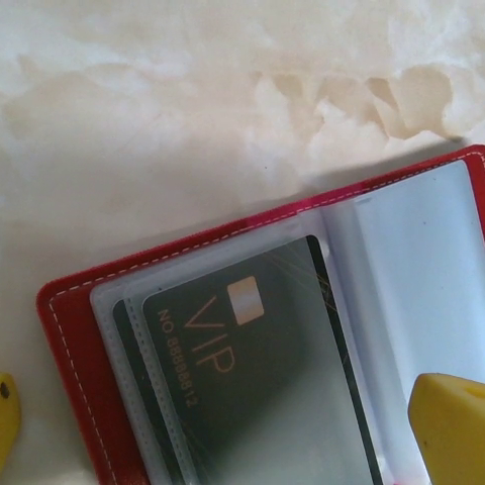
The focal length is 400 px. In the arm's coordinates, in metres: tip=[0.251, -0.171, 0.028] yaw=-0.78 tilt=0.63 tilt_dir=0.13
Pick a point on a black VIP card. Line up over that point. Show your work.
Black VIP card: pixel (249, 341)
Going straight down, the gripper lands at: (205, 385)
Gap right in the picture: about 0.012 m
Gap up in the picture: about 0.009 m
Picture right, in the arm's axes = (cos(yaw), sin(yaw)) = (cos(-0.78), sin(-0.78)) = (0.711, -0.703)
Picture up, in the arm's axes = (-sin(yaw), cos(yaw)) = (0.703, 0.711)
Move = gap right * picture right + gap up * picture up = 0.012 * (0.711, -0.703) + 0.009 * (0.703, 0.711) = (0.015, -0.002) m
New position = tip + move = (0.251, -0.171) + (0.015, -0.002) = (0.266, -0.173) m
Distance to move = sqrt(0.015^2 + (-0.002)^2) = 0.015 m
Lined up before the move (within 0.02 m)? 0.015 < 0.02, so yes
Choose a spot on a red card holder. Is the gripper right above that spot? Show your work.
Red card holder: pixel (67, 315)
Going straight down, the gripper lands at: (205, 385)
Gap right in the picture: about -0.032 m
Gap up in the picture: about 0.018 m
Picture right, in the arm's axes = (cos(yaw), sin(yaw)) = (cos(-0.78), sin(-0.78)) = (0.711, -0.703)
Picture up, in the arm's axes = (-sin(yaw), cos(yaw)) = (0.703, 0.711)
Move = gap right * picture right + gap up * picture up = -0.032 * (0.711, -0.703) + 0.018 * (0.703, 0.711) = (-0.010, 0.035) m
New position = tip + move = (0.251, -0.171) + (-0.010, 0.035) = (0.241, -0.136) m
Distance to move = sqrt((-0.010)^2 + 0.035^2) = 0.036 m
Lined up (within 0.02 m)? 0.036 >= 0.02, so no
